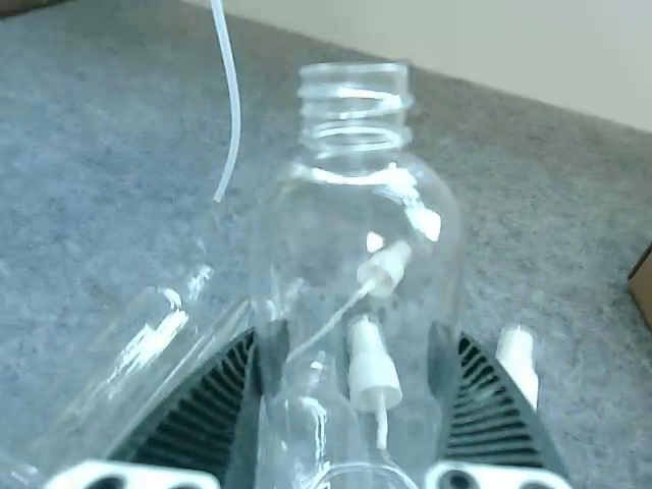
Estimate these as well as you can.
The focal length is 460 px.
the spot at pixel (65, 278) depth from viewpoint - 25.7 cm
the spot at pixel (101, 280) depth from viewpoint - 25.7 cm
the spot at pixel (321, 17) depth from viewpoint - 49.2 cm
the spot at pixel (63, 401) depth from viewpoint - 20.5 cm
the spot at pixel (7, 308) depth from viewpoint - 24.2 cm
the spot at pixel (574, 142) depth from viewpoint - 37.0 cm
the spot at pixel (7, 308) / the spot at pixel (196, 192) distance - 12.7 cm
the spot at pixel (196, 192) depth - 31.5 cm
